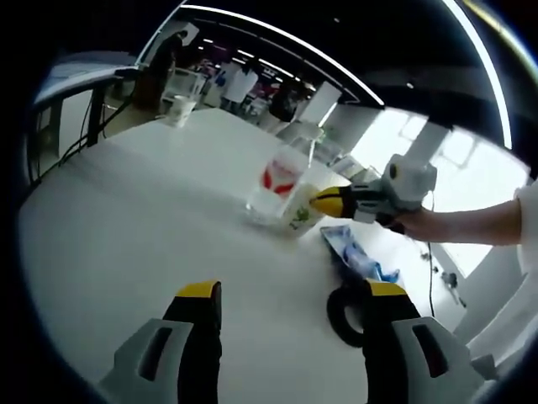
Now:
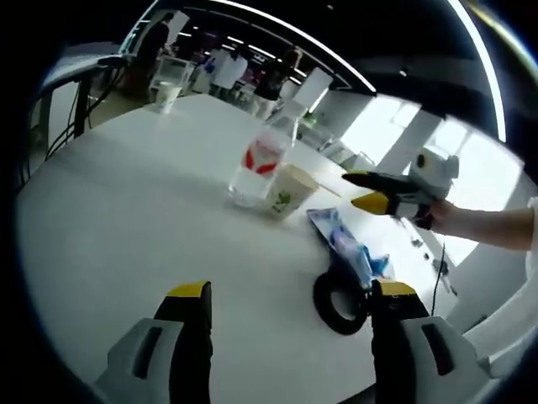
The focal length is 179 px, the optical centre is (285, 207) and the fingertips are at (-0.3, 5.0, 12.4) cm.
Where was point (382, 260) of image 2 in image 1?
[392, 275]
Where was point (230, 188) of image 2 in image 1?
[248, 206]
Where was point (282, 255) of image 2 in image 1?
[298, 272]
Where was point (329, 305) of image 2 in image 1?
[343, 319]
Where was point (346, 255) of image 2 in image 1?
[359, 271]
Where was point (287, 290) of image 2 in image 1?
[300, 305]
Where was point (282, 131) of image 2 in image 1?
[299, 151]
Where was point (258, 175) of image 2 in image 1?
[276, 195]
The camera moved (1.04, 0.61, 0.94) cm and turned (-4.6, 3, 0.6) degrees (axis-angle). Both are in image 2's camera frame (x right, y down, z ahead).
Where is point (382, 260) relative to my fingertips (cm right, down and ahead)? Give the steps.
In image 1: (392, 275)
Lens distortion: too large to triangulate
Depth by eye ≈ 28.4 cm
Right of the camera ≈ 17.8 cm
Down from the camera ≈ 9.8 cm
From the fingertips = (right, down, depth) - fingertips = (17.8, 9.8, 28.4) - (-0.3, 5.0, 12.4) = (18.1, 4.8, 16.0) cm
Would closing now pinch that exact spot? no
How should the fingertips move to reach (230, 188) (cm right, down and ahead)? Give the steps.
In image 1: (248, 206)
Lens distortion: small
Corrected for the turn = (248, 206) rotated by (4.6, -3, -0.6) degrees = (238, 192)
Shift in x = 238 - 230 = 8 px, too small to triangulate
Depth by eye ≈ 27.2 cm
Right of the camera ≈ -8.7 cm
Down from the camera ≈ -3.0 cm
From the fingertips = (right, down, depth) - fingertips = (-8.7, -3.0, 27.2) - (-0.3, 5.0, 12.4) = (-8.4, -8.0, 14.8) cm
Would closing now pinch that exact spot? no
